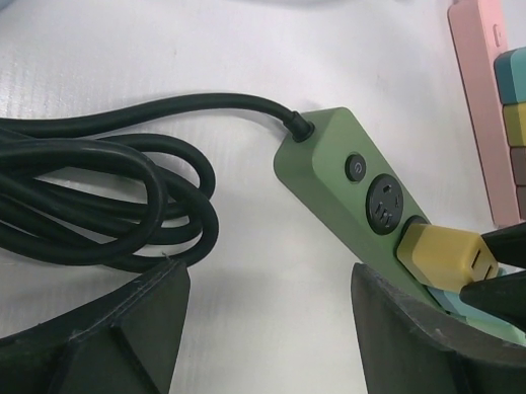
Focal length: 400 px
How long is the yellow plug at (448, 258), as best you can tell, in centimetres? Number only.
5.8
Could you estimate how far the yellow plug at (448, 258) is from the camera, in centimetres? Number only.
22.1
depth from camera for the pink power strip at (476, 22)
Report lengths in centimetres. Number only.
32.3
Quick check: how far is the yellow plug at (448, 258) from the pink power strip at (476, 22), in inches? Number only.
8.7
